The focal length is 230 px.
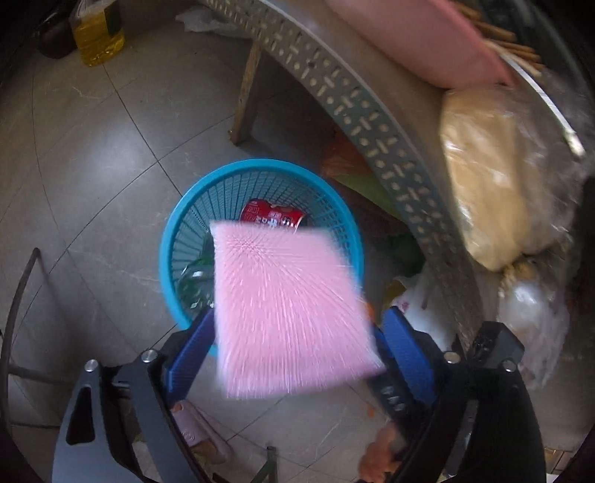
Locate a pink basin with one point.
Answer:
[428,37]

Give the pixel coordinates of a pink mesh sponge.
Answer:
(290, 308)

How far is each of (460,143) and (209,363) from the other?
0.519 meters

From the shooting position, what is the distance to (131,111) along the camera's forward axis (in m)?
0.349

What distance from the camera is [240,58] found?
0.430m

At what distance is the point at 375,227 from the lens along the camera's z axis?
49.1cm

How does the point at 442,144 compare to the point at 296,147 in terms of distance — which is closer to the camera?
the point at 442,144

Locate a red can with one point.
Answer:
(273, 219)

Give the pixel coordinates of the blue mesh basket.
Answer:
[260,165]

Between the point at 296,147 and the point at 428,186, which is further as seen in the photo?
the point at 296,147

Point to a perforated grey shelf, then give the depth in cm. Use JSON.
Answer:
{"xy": [372, 123], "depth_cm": 13.6}

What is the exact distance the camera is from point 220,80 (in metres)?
0.419

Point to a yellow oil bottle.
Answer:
(99, 37)

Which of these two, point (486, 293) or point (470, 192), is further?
point (486, 293)

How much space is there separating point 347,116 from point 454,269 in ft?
0.504

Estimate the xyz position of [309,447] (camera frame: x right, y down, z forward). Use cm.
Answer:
(3.2, 55.7, 46.8)

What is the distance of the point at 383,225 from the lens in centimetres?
47.4

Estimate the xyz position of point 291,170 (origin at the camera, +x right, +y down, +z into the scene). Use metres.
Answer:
(-0.008, -0.101, 0.278)

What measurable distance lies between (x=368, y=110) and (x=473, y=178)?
95 millimetres

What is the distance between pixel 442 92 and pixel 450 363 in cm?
22.5

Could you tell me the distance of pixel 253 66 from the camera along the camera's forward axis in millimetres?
200

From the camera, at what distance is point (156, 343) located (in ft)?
1.206

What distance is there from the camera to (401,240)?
1.582 feet
